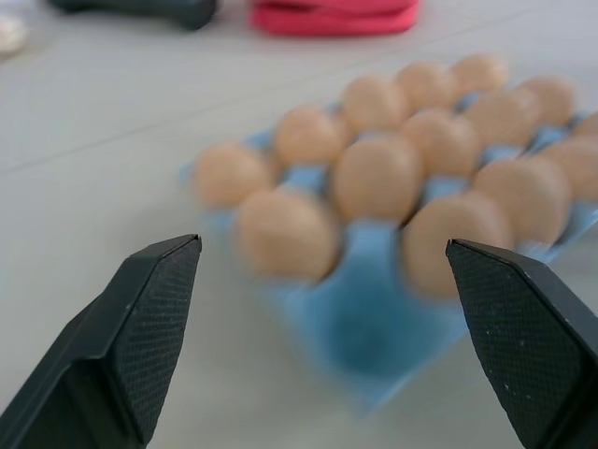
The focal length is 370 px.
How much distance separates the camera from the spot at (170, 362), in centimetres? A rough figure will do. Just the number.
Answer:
8
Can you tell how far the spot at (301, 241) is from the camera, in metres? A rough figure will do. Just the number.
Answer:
0.14
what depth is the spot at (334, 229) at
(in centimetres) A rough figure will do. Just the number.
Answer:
15
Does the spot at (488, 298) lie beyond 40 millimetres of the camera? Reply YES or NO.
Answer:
YES
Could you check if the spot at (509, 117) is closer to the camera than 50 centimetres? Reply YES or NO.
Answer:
YES
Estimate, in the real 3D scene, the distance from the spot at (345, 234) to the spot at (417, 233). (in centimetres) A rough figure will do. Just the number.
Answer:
3
